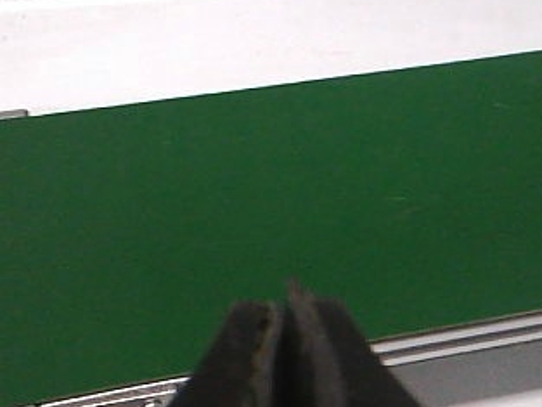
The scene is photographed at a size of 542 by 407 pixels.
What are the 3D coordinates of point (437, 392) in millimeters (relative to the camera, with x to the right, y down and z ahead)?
(74, 84, 383)

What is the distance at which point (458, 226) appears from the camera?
14.64 inches

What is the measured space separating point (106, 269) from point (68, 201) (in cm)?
4.1

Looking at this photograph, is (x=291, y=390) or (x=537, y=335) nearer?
(x=291, y=390)

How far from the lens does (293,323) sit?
11.6 centimetres

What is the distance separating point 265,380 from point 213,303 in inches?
9.93

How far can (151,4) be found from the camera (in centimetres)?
57.0

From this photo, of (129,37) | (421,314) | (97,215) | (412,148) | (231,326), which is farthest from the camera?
(129,37)

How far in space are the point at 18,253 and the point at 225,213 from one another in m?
0.09

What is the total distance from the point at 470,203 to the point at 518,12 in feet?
0.81

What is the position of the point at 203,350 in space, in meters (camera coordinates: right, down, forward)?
(-0.026, 0.057, 0.332)

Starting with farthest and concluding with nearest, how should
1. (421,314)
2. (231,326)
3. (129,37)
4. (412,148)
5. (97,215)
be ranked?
(129,37) → (412,148) → (97,215) → (421,314) → (231,326)

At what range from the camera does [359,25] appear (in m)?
0.56

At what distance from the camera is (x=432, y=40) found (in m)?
0.56

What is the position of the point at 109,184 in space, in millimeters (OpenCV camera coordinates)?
(-72, -9, 382)

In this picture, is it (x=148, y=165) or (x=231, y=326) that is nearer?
(x=231, y=326)

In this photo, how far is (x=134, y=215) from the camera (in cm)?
37.2

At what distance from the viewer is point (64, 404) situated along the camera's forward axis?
0.32m

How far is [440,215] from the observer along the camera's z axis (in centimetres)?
37.6

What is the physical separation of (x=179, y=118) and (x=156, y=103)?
1.6 centimetres

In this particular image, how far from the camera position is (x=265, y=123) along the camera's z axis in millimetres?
408

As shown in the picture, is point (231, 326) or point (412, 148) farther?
point (412, 148)

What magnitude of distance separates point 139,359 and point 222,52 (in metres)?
0.26
